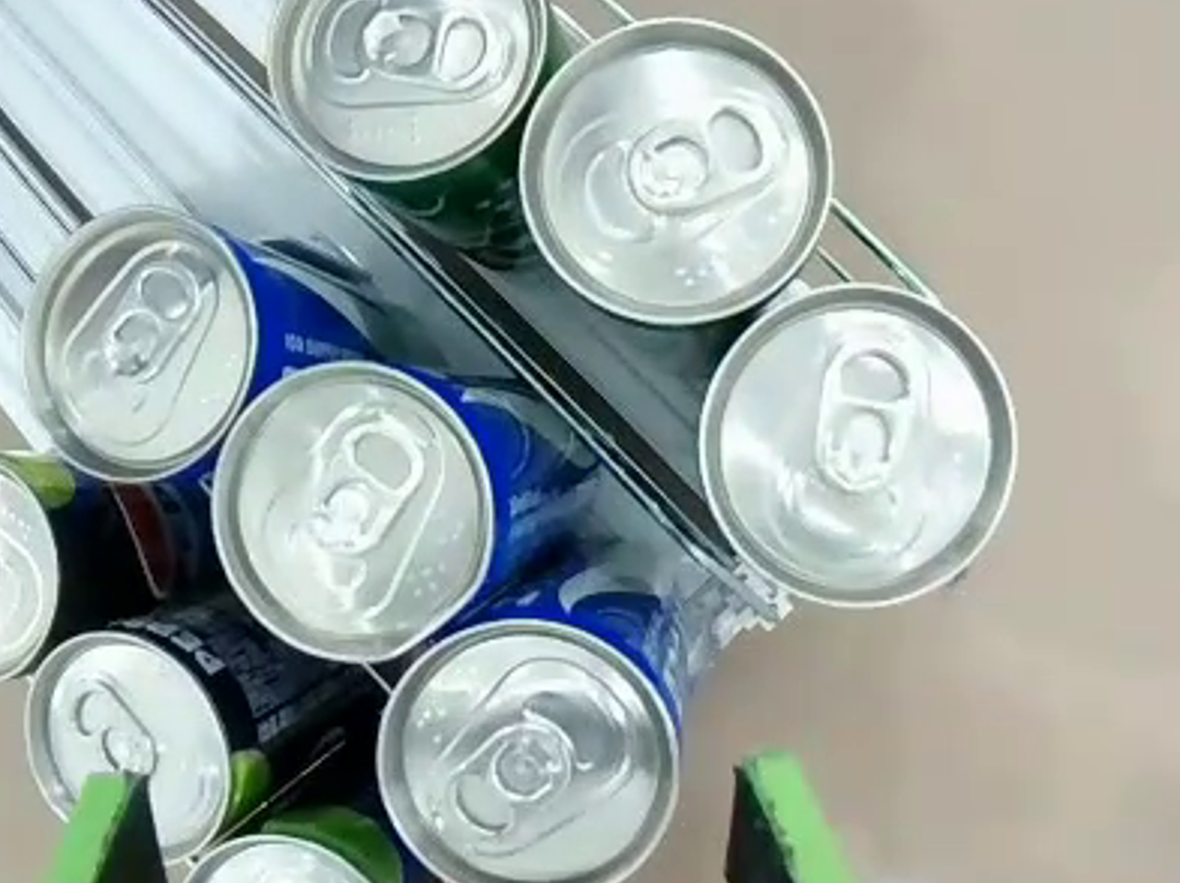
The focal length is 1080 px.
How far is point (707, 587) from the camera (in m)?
0.304
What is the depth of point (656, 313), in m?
0.170
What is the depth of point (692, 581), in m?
0.305
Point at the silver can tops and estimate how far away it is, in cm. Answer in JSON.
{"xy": [349, 512], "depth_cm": 18.4}
